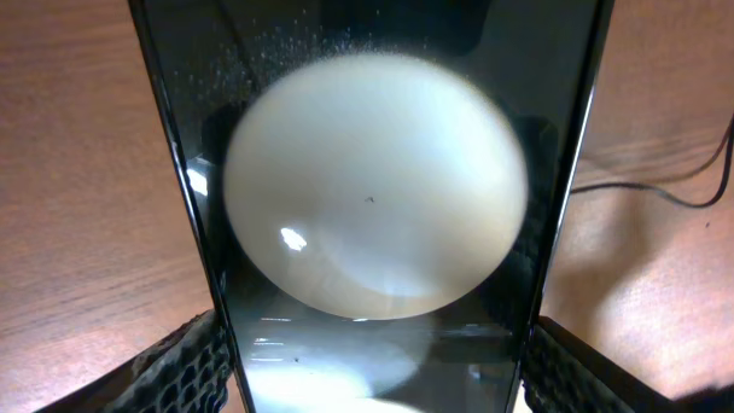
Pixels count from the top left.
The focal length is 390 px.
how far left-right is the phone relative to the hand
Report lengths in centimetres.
Left by 2.3 cm
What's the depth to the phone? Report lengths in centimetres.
6.1 cm
